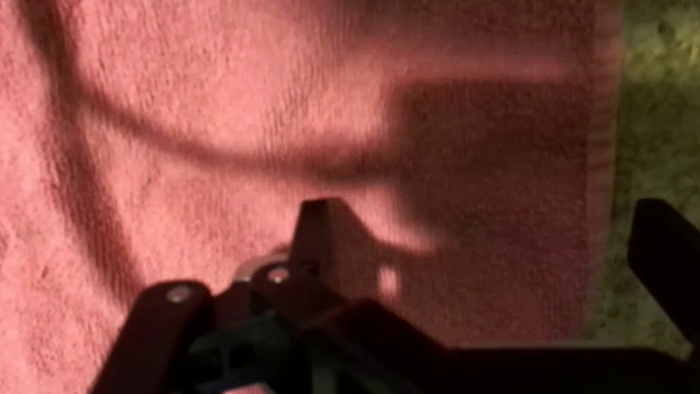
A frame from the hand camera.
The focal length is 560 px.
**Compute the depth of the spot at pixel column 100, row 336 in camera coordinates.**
Approximately 18.4 cm

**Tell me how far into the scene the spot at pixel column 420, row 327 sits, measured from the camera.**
Approximately 18.2 cm

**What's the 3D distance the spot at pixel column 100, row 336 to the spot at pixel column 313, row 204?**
Approximately 8.7 cm

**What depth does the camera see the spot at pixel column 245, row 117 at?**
Approximately 16.3 cm

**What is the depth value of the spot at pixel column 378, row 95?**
Approximately 16.0 cm

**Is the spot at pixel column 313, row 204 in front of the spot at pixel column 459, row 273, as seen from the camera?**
Yes

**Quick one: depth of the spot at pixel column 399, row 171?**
Approximately 16.7 cm

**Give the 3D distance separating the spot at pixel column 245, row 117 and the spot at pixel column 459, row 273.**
Approximately 8.1 cm

